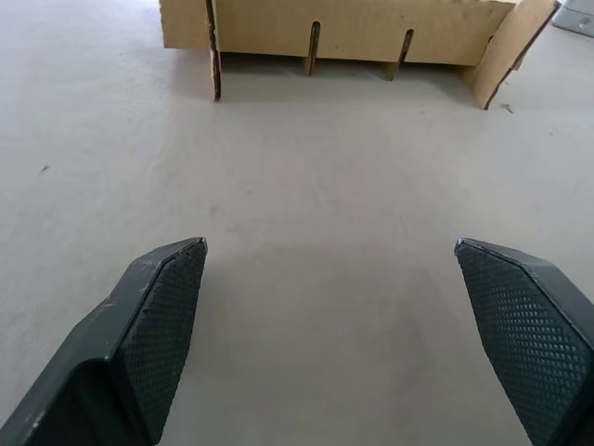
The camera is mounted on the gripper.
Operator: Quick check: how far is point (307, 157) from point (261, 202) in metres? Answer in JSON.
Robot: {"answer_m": 0.029}
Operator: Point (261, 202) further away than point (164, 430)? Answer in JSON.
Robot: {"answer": true}
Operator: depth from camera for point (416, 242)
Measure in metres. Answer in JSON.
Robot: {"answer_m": 0.113}
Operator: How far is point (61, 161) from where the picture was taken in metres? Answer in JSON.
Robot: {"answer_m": 0.117}
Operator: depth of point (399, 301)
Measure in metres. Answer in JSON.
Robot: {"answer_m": 0.098}
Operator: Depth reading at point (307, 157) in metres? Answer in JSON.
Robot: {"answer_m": 0.135}
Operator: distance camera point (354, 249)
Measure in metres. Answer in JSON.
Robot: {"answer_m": 0.109}
